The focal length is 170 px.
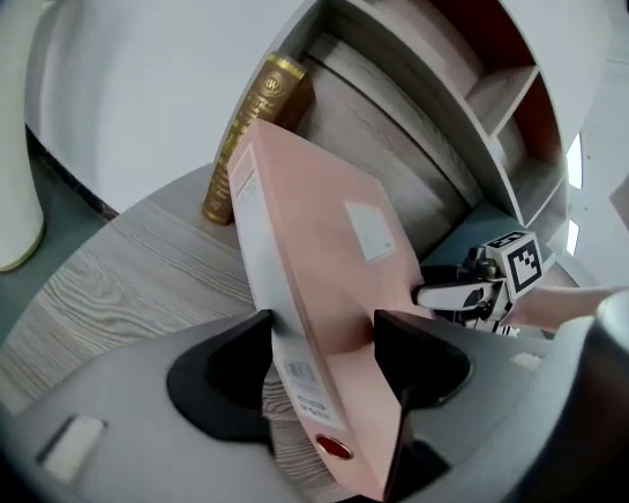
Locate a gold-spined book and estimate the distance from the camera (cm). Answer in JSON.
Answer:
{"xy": [267, 94], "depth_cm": 13.0}

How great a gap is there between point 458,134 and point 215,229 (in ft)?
1.409

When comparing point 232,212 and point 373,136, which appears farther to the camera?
point 373,136

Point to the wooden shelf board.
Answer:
[125,275]

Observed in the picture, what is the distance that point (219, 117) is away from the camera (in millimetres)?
263

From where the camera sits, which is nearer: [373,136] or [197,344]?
[197,344]

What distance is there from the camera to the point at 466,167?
291 millimetres

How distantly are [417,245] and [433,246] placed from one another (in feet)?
0.204

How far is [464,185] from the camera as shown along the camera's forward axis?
32.4cm

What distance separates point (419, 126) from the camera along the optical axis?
0.251 metres

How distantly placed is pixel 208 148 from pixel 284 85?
27.2cm

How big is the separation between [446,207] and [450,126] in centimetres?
23.4

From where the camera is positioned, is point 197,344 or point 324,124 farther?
point 324,124

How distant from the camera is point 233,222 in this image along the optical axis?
0.832 ft

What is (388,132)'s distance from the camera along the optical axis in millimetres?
276

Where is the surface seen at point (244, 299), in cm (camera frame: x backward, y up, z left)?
(-19.5, -5.7, 8.1)

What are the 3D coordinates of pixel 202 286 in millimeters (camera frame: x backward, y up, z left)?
(-174, -41, 122)

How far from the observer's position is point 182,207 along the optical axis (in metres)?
0.213

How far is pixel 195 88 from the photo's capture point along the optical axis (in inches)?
8.60
